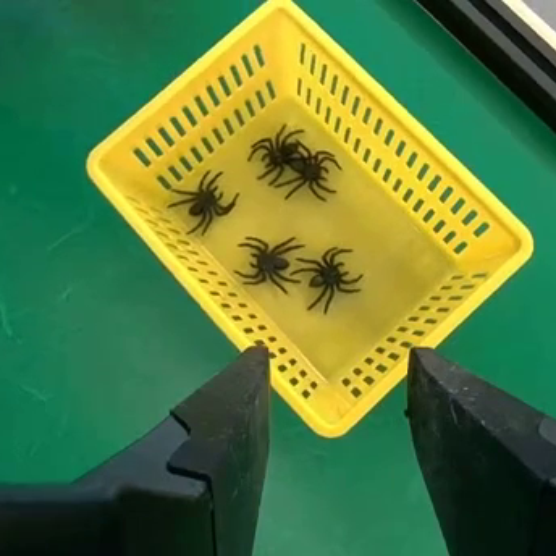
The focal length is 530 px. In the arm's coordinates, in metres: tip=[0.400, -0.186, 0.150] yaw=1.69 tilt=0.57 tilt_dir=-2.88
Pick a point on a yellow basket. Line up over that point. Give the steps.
Yellow basket: pixel (479, 227)
Going straight down, the gripper lands at: (353, 387)
Gap right in the picture ≈ 0.054 m
Gap up in the picture ≈ 0.067 m
Picture right, in the arm's axes = (cos(yaw), sin(yaw)) = (cos(1.69), sin(1.69)) = (-0.119, 0.993)
Picture up, in the arm's axes = (-sin(yaw), cos(yaw)) = (-0.993, -0.119)
Move = gap right × picture right + gap up × picture up = 0.054 × (-0.119, 0.993) + 0.067 × (-0.993, -0.119) = (-0.073, 0.046) m
Target = tip + move = (0.400, -0.186) + (-0.073, 0.046) = (0.327, -0.140) m
Length of the move = √((-0.073)² + 0.046²) = 0.086 m
Lined up already (within 0.02 m)? 0.086 ≥ 0.02, so no
